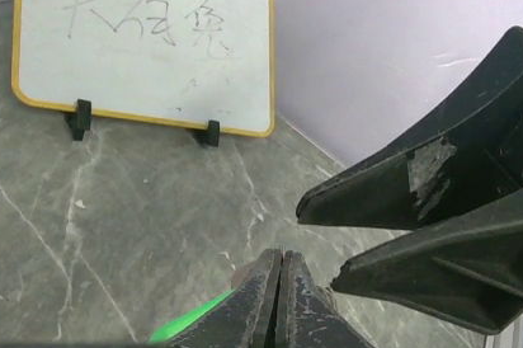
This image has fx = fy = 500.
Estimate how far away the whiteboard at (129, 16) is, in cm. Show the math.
Physical span: about 29.6 cm
Edges: (15, 1), (272, 35)
Span in the image = sqrt((272 - 15)^2 + (35 - 1)^2) = 259 px
Depth = focal length * physical span / span in the image = 500 * 29.6 / 259 = 57.1 cm
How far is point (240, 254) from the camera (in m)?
0.522
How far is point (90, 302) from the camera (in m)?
0.407
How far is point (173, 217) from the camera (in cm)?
50.8
